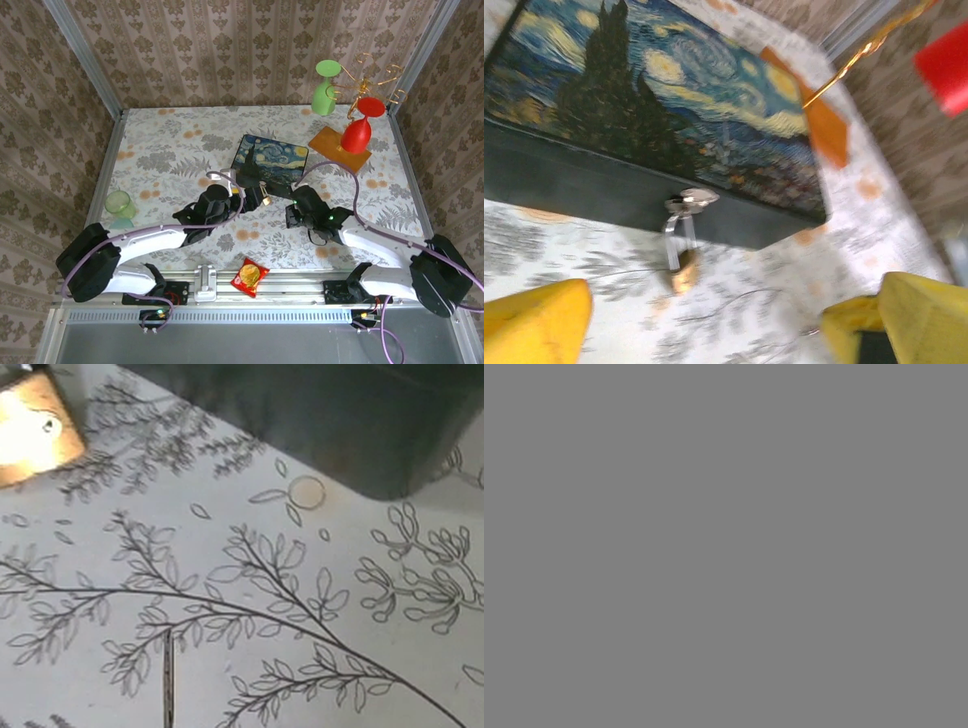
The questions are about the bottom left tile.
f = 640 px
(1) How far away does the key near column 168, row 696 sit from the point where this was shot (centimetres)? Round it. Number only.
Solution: 16
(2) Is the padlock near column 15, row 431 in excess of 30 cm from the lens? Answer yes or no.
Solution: no
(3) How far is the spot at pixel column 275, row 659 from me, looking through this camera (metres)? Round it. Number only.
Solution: 0.16
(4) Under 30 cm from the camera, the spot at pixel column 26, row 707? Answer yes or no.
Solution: yes
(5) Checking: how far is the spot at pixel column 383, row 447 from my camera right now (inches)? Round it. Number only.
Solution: 5
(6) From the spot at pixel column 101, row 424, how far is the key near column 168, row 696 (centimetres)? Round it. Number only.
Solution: 8
